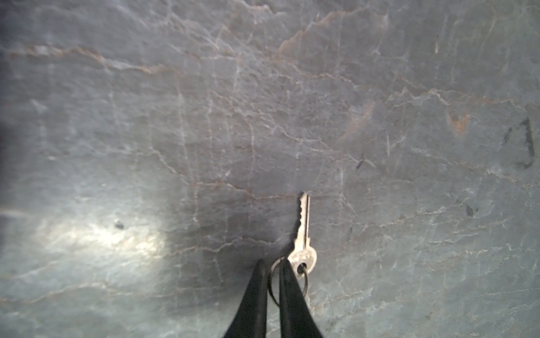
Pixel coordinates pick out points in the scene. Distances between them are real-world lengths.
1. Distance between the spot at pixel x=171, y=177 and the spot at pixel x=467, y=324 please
About 26.5 centimeters
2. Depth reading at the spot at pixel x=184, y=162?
About 7.9 centimeters
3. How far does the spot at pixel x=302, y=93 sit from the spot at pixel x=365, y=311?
About 13.7 centimeters
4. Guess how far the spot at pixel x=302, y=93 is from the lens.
About 8.9 centimeters
